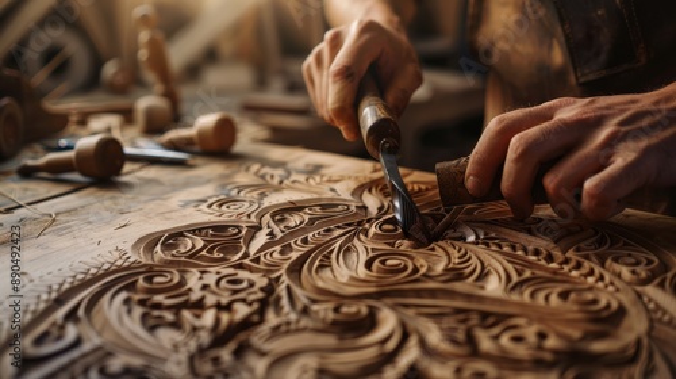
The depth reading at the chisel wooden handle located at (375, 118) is 92.3 cm.
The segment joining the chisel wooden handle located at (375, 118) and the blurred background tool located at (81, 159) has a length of 35.7 cm.
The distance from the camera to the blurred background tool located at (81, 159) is 105.7 cm.
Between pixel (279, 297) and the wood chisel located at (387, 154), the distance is 21.5 cm.
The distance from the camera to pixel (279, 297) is 78.1 cm.
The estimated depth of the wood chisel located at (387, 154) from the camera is 92.5 cm.
